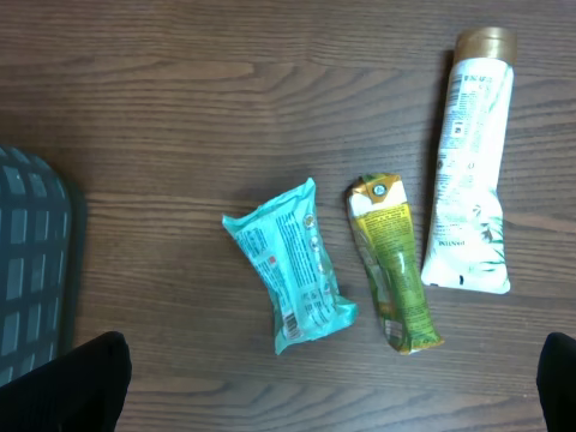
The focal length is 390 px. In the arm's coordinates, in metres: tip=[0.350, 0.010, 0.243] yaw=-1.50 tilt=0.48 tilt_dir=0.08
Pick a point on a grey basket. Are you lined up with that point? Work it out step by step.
Grey basket: at (6, 197)
Where the gripper would land: (327, 265)
Offset right in the picture ≈ -0.200 m
Offset up in the picture ≈ 0.048 m
Picture right, in the arm's axes = (cos(yaw), sin(yaw)) = (cos(-1.50), sin(-1.50)) = (0.071, -0.997)
Picture up, in the arm's axes = (-sin(yaw), cos(yaw)) = (0.997, 0.071)
Move = offset right × picture right + offset up × picture up = -0.200 × (0.071, -0.997) + 0.048 × (0.997, 0.071) = (0.034, 0.203) m
New position = tip + move = (0.350, 0.010) + (0.034, 0.203) = (0.384, 0.213) m
Distance to move = √(0.034² + 0.203²) = 0.206 m
Lined up (within 0.02 m)? 0.206 ≥ 0.02, so no
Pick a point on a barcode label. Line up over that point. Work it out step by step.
Barcode label: at (292, 324)
Where the gripper would land: (327, 265)
Offset right in the picture ≈ -0.029 m
Offset up in the picture ≈ -0.049 m
Picture right, in the arm's axes = (cos(yaw), sin(yaw)) = (cos(-1.50), sin(-1.50)) = (0.071, -0.997)
Picture up, in the arm's axes = (-sin(yaw), cos(yaw)) = (0.997, 0.071)
Move = offset right × picture right + offset up × picture up = -0.029 × (0.071, -0.997) + (-0.049) × (0.997, 0.071) = (-0.051, 0.025) m
New position = tip + move = (0.350, 0.010) + (-0.051, 0.025) = (0.299, 0.035) m
Distance to move = √((-0.051)² + 0.025²) = 0.057 m
Lined up already (within 0.02 m)? 0.057 ≥ 0.02, so no
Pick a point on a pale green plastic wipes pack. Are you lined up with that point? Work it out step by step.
Pale green plastic wipes pack: at (275, 234)
Where the gripper would land: (327, 265)
Offset right in the picture ≈ -0.041 m
Offset up in the picture ≈ 0.025 m
Picture right, in the arm's axes = (cos(yaw), sin(yaw)) = (cos(-1.50), sin(-1.50)) = (0.071, -0.997)
Picture up, in the arm's axes = (-sin(yaw), cos(yaw)) = (0.997, 0.071)
Move = offset right × picture right + offset up × picture up = -0.041 × (0.071, -0.997) + 0.025 × (0.997, 0.071) = (0.022, 0.043) m
New position = tip + move = (0.350, 0.010) + (0.022, 0.043) = (0.372, 0.053) m
Distance to move = √(0.022² + 0.043²) = 0.048 m
Lined up (within 0.02 m)? 0.048 ≥ 0.02, so no
